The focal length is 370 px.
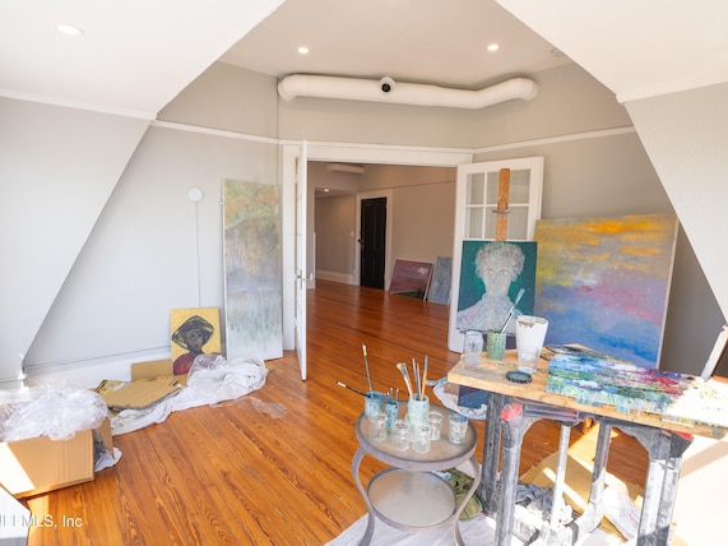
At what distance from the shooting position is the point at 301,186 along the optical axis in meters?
3.31

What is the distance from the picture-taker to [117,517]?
1.76 meters

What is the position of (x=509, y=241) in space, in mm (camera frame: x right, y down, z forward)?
(1426, -310, 3751)

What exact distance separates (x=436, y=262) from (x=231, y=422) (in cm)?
539

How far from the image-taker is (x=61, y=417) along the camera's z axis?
2002 mm

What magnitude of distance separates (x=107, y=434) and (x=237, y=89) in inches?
121

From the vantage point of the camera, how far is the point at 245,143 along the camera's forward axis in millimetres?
3652

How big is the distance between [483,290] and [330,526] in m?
2.72

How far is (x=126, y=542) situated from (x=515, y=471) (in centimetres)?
170

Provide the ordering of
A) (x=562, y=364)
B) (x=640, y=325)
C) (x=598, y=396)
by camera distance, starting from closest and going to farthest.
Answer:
(x=598, y=396)
(x=562, y=364)
(x=640, y=325)

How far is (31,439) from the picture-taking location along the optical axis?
1869mm

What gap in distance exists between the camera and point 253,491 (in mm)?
1973

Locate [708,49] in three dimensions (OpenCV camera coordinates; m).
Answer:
(1.37, -0.89, 1.55)

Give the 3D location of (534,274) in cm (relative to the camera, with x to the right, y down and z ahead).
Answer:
(160, 2, 359)

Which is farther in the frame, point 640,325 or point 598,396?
point 640,325

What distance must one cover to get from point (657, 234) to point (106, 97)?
161 inches

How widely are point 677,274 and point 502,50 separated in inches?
93.6

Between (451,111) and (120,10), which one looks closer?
(120,10)

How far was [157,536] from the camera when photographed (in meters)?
1.66

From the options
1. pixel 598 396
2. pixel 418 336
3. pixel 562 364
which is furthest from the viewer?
pixel 418 336

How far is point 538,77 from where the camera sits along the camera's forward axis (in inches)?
146

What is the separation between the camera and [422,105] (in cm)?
395
